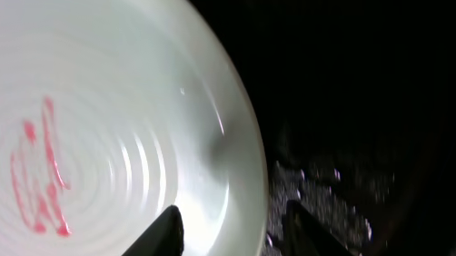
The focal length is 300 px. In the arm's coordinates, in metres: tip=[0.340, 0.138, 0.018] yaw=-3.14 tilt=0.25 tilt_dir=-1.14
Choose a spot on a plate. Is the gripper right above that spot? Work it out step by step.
Plate: pixel (74, 93)
Spot straight below the gripper: (232, 189)
Gap right in the image ≈ -0.066 m
Gap up in the image ≈ 0.038 m
Image right, in the arm's axes = (cos(yaw), sin(yaw)) = (cos(-3.14), sin(-3.14)) = (-1.000, -0.002)
Image up, in the arm's axes = (-sin(yaw), cos(yaw)) = (0.002, -1.000)
Move = gap right × image right + gap up × image up = -0.066 × (-1.000, -0.002) + 0.038 × (0.002, -1.000) = (0.066, -0.038) m
New position = tip + move = (0.340, 0.138) + (0.066, -0.038) = (0.406, 0.100) m
Distance to move = √(0.066² + (-0.038)²) = 0.076 m
Lined up (within 0.02 m)? 0.076 ≥ 0.02, so no
